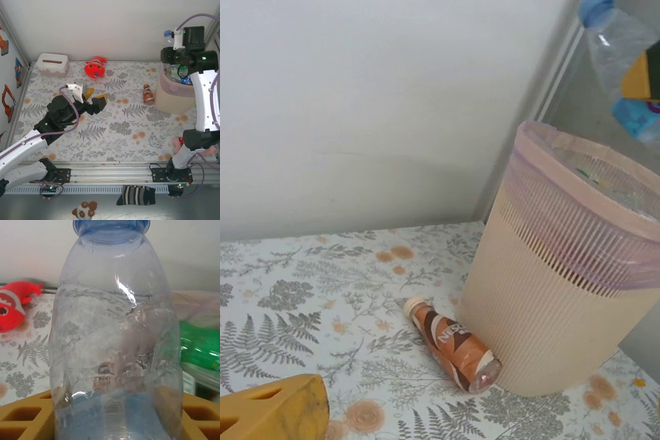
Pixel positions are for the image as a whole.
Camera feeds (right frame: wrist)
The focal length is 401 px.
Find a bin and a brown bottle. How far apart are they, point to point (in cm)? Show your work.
Bin: pixel (571, 305), depth ~ 45.0 cm
Brown bottle: pixel (450, 344), depth ~ 50.0 cm
Gap in the image plane ~ 15.1 cm
Depth gap = 50.0 - 45.0 = 5.0 cm
Distance = sqrt(gap in the image plane**2 + depth gap**2) = sqrt(15.1**2 + 5.0**2) = 15.9 cm
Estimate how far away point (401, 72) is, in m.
0.643
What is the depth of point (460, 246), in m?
0.807
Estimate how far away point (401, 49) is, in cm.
61.9
